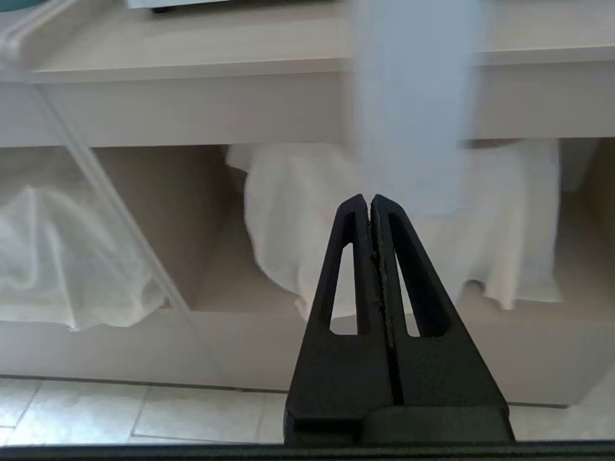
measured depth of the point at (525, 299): 29.2 inches
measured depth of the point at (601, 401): 39.4 inches
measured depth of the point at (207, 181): 35.5 inches
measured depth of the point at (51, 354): 42.3 inches
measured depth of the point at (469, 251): 27.7 inches
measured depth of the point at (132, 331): 36.5 inches
